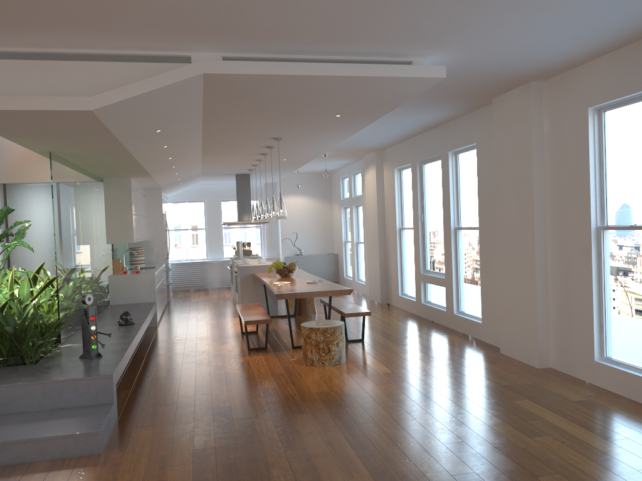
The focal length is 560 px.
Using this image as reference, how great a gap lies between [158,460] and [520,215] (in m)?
3.92

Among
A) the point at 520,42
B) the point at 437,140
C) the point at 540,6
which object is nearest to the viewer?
the point at 540,6

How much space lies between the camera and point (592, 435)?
11.9ft

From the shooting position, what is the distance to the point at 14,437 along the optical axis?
3.59m

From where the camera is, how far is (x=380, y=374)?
5.30 m

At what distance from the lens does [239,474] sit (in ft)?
10.7

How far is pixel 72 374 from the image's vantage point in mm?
4291

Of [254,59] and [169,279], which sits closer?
[254,59]

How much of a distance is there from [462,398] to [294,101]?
9.36 ft

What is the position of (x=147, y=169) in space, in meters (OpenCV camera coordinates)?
(-2.30, -0.95, 7.39)

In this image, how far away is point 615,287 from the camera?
4522mm

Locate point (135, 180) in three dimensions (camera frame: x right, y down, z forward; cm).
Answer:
(-296, -95, 887)

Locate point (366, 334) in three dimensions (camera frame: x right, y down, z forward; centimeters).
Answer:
(59, 122, 723)

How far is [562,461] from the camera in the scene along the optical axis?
3.27 meters

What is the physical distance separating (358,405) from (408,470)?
3.96 ft

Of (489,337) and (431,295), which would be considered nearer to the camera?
(489,337)

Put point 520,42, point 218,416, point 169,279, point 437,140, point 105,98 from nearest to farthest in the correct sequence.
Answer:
1. point 105,98
2. point 520,42
3. point 218,416
4. point 437,140
5. point 169,279

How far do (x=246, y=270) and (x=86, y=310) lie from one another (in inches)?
167

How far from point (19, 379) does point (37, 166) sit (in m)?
5.34

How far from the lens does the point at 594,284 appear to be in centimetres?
468

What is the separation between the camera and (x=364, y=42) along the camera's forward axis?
3.87 m

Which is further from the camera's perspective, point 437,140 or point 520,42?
point 437,140

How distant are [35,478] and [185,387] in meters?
1.83
